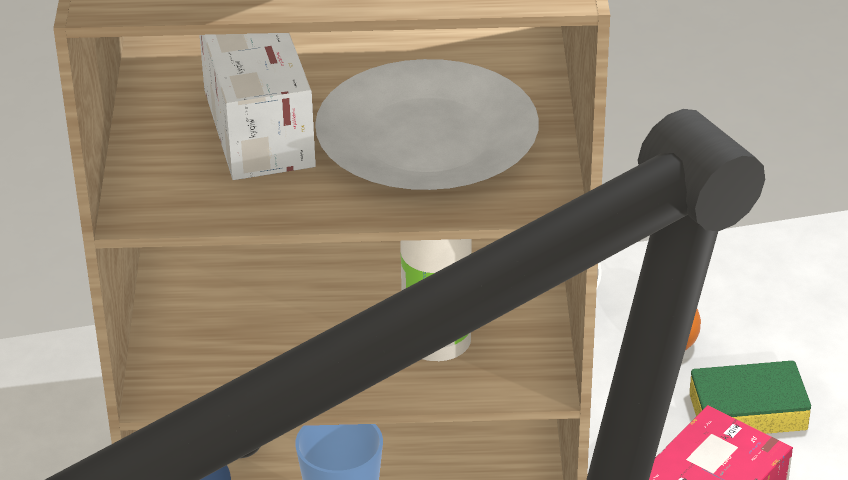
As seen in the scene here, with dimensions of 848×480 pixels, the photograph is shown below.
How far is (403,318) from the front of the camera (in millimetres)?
1321

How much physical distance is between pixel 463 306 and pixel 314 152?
41.8 centimetres

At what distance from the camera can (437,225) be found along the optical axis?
1670 millimetres

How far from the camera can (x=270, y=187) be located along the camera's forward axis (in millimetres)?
1710

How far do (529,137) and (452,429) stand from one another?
413mm

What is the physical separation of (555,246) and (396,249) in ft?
1.995

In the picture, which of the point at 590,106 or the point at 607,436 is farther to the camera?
the point at 590,106

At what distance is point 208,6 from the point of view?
1561mm

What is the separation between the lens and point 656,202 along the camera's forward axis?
138.0 centimetres

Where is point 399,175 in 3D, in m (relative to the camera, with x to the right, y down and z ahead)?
(-0.019, -0.050, 1.702)

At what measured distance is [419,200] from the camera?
169.5 cm

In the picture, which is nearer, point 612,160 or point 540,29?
point 540,29

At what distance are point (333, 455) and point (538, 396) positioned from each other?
0.226 metres

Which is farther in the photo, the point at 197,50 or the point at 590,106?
the point at 197,50

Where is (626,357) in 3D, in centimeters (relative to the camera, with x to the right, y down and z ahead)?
(13.8, 8.0, 148.2)

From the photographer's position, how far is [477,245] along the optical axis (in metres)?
1.957

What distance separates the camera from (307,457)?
190.8cm
